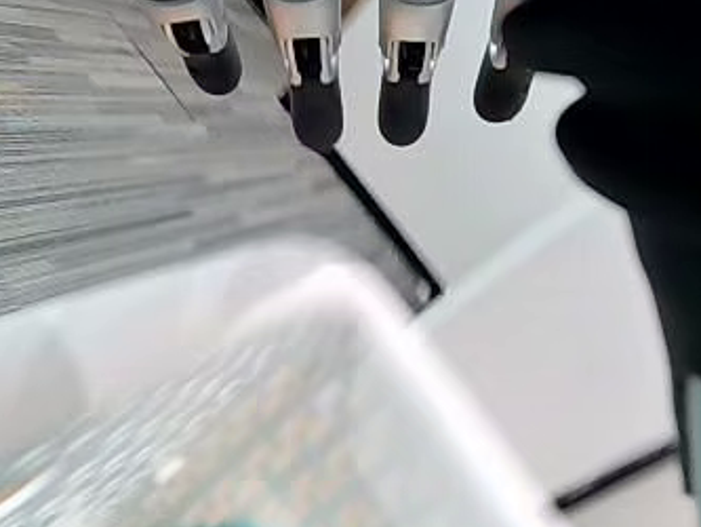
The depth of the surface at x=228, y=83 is 15.8 cm.
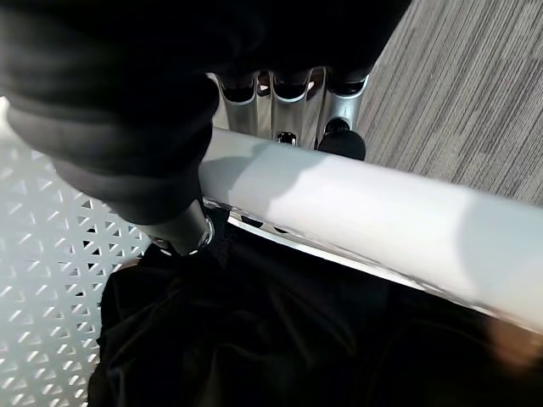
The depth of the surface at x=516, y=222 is 7.0 cm.
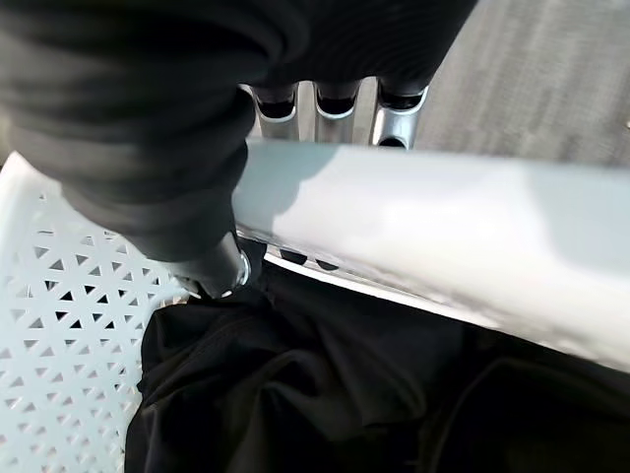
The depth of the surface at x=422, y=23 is 6.4 cm.
